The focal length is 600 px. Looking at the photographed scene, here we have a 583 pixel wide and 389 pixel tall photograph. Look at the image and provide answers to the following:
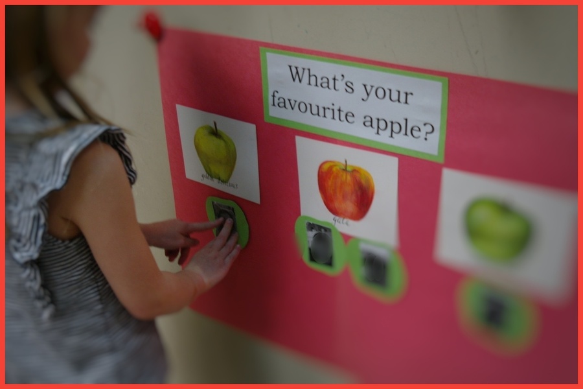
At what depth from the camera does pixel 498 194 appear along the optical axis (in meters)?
0.56

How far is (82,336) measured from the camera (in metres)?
0.84

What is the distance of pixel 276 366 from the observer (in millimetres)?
875

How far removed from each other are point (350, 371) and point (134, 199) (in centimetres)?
36

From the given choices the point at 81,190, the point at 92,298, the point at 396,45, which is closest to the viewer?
the point at 396,45

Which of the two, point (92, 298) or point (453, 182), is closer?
point (453, 182)

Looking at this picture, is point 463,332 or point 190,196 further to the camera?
point 190,196

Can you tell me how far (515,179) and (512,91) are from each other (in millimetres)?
80

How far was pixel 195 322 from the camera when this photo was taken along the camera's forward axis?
97cm

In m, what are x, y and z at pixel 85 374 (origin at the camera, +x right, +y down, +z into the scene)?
(-0.30, 0.26, 0.88)

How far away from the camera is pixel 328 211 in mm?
707

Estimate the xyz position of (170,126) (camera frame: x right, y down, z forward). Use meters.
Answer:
(-0.16, -0.09, 0.77)

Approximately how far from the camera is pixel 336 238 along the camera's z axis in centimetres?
72

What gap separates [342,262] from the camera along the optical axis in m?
0.73

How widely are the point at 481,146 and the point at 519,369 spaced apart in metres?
0.23

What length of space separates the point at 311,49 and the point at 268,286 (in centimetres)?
34

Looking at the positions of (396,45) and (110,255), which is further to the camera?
(110,255)

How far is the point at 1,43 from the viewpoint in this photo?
2.16ft

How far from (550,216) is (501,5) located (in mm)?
189

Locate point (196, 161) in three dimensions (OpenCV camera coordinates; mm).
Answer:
(-123, -42, 784)

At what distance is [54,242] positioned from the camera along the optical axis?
2.38 feet

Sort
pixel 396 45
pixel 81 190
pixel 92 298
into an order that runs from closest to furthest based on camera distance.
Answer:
1. pixel 396 45
2. pixel 81 190
3. pixel 92 298

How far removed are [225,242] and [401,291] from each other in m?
0.26
